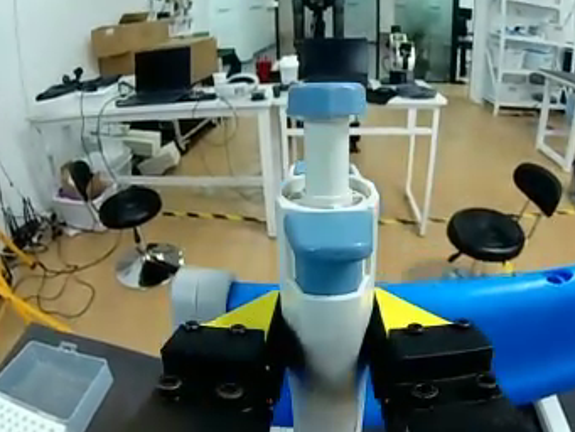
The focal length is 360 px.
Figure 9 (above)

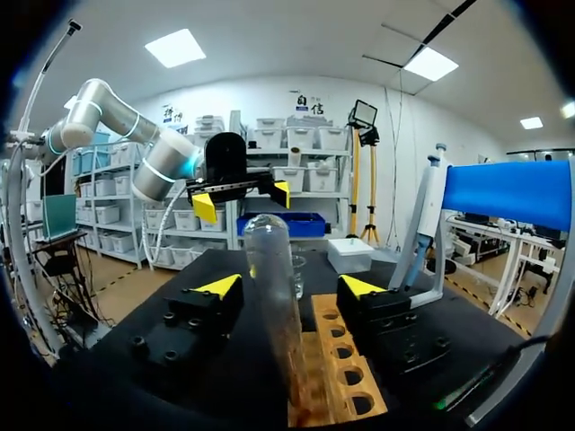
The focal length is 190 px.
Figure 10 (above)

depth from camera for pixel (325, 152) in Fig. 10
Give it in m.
Around 1.74m

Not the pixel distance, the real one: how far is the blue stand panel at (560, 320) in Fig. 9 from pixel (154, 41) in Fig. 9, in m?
Around 3.62m

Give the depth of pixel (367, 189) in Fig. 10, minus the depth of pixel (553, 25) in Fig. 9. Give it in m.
-0.76m

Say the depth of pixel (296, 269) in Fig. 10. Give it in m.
Around 0.35m

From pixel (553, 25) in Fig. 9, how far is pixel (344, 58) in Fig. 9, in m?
Around 3.55m

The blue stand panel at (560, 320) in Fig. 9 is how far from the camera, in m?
Around 0.11m

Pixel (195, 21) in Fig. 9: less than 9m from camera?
Yes

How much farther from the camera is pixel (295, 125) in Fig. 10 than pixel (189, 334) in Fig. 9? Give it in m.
2.14m

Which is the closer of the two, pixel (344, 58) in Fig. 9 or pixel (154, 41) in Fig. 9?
Pixel (344, 58) in Fig. 9

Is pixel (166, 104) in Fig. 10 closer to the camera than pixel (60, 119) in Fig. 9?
No

